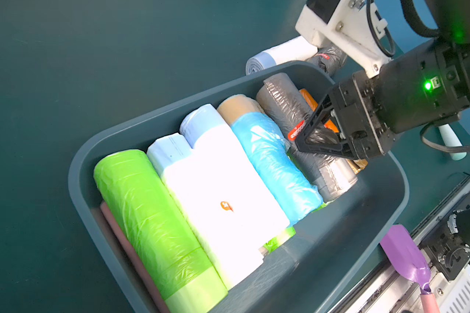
In this photo, the way the grey roll located at (328, 172) must go, left or right, to reach the green roll located at (146, 213) is left.
In the camera's frame, moving the white roll located at (188, 176) to where the grey roll located at (328, 172) is takes 138 millimetres to the right, 5 millimetres up and 43 millimetres forward.
